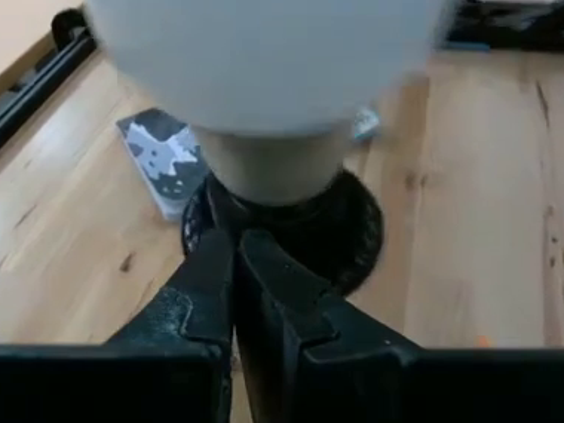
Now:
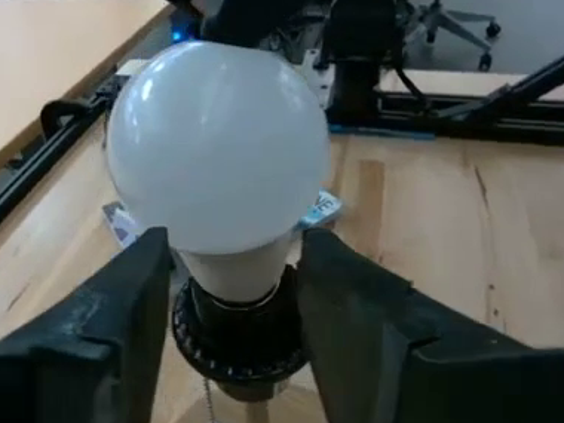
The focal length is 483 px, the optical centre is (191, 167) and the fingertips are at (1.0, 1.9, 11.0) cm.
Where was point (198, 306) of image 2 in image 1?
[214, 208]
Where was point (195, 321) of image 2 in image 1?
[209, 226]
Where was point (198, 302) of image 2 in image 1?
[214, 203]
